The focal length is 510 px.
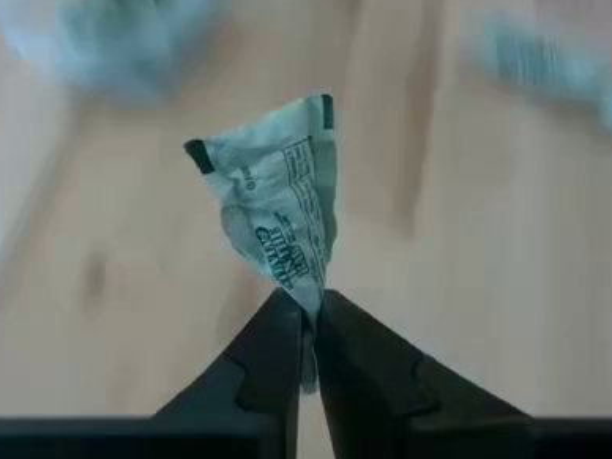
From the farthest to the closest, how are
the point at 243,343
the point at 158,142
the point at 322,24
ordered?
the point at 322,24
the point at 158,142
the point at 243,343

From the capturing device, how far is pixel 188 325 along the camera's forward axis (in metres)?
0.20

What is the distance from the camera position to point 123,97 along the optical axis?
0.25 m

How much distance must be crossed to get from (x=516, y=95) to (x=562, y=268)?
8.4 centimetres

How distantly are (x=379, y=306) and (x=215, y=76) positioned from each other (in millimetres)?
141

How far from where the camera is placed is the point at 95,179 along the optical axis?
23.0cm

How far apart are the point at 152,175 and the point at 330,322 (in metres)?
0.16

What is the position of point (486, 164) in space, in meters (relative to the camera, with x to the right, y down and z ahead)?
(0.076, -0.028, 0.223)

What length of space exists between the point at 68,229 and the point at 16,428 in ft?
0.67

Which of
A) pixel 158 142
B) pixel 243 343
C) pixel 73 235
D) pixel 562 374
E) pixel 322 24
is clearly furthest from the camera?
pixel 322 24

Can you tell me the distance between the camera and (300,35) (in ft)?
0.86

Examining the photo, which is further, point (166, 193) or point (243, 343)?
point (166, 193)

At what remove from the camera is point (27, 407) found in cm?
18.6

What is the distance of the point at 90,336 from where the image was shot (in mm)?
197

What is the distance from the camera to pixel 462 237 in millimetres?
209

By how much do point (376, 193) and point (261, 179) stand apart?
0.13 metres

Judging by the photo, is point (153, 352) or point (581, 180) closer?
point (153, 352)

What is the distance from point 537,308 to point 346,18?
0.17 meters

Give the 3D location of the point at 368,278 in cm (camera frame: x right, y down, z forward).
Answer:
(2.4, 1.9, 20.3)

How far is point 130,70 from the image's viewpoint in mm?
246

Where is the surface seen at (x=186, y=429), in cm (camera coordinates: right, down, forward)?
(-0.8, 1.4, 3.4)

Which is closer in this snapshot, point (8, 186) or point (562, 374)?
point (562, 374)

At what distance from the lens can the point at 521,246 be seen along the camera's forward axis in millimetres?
206
